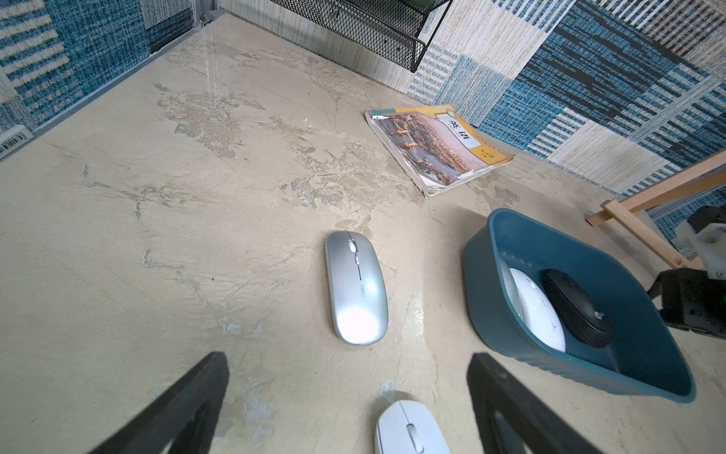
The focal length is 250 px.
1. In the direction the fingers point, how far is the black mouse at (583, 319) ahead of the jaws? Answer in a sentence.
In the pointing direction, the distance still to close between the jaws and the black mouse at (583, 319) is 16 cm.
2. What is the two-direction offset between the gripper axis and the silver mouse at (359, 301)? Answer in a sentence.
The sideways and vertical offset from the gripper's axis to the silver mouse at (359, 301) is 1 cm to the right and 8 cm down.
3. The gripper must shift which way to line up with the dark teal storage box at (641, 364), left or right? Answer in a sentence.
Relative to the end effector, the dark teal storage box at (641, 364) falls on the right.
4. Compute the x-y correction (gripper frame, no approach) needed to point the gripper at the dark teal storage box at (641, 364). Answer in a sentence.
In the tool frame, pointing the fingers straight at the dark teal storage box at (641, 364) calls for a shift of 35 cm to the right and 20 cm down.
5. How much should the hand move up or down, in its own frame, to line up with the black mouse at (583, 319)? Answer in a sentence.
The gripper's vertical error to the black mouse at (583, 319), expressed in its own frame, is 16 cm down.
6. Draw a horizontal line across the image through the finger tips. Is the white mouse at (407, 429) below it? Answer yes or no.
Yes.
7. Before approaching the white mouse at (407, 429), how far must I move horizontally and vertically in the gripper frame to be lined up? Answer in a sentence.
To line the gripper up with the white mouse at (407, 429) in its own frame, it should move 4 cm to the right and 13 cm down.
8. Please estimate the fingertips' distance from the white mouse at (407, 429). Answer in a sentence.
The white mouse at (407, 429) is located 14 cm from the end effector's fingertips.
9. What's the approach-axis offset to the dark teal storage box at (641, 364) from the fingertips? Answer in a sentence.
The forward offset of the dark teal storage box at (641, 364) from the gripper's fingertips along the tool axis is 14 cm.
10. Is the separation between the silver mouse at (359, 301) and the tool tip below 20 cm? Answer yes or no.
yes
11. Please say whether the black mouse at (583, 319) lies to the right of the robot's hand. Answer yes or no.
yes
